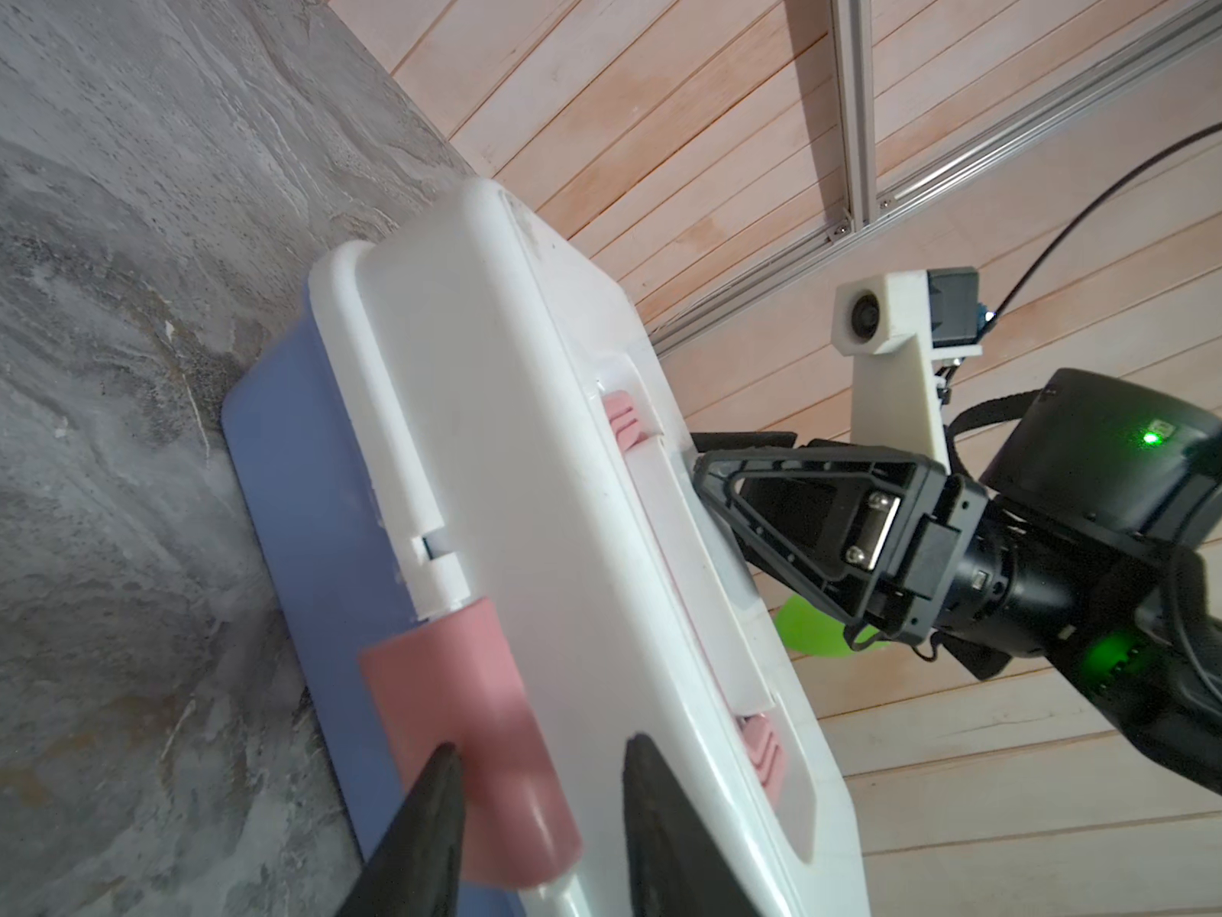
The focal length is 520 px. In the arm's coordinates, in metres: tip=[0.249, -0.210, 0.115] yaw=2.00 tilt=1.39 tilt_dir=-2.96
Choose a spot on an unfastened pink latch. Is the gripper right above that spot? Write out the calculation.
Unfastened pink latch: at (475, 716)
Going straight down, the gripper lands at: (218, 861)
Gap right in the image: about 0.004 m
Gap up in the image: about 0.015 m
Image right, in the arm's axes = (cos(yaw), sin(yaw)) = (cos(2.00), sin(2.00)) = (-0.416, 0.909)
Image up, in the arm's axes = (-sin(yaw), cos(yaw)) = (-0.909, -0.416)
Move = gap right * image right + gap up * image up = 0.004 * (-0.416, 0.909) + 0.015 * (-0.909, -0.416) = (-0.015, -0.003) m
Target = tip + move = (0.249, -0.210) + (-0.015, -0.003) = (0.234, -0.213) m
Length of the move = sqrt((-0.015)^2 + (-0.003)^2) = 0.015 m
Lined up (within 0.02 m)? 0.015 < 0.02, so yes
